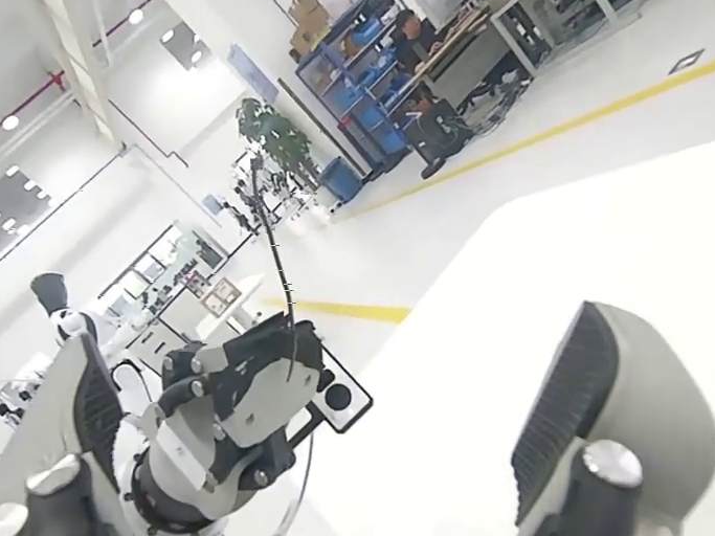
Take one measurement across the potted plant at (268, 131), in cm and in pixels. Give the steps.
Actual size ≈ 132.4 cm
Endpoints: (239, 106), (319, 175)
Size in pixels = √((319 − 239)² + (175 − 106)²) = 106 px
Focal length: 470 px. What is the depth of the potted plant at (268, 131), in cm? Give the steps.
Distance = focal length × actual size / size in pixels = 470 × 132.4 / 106 = 587.1 cm
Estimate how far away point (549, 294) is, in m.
0.502
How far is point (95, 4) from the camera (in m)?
5.769
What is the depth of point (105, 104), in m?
6.445
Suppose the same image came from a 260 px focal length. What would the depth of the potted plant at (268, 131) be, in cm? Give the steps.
Distance = focal length × actual size / size in pixels = 260 × 132.4 / 106 = 324.8 cm
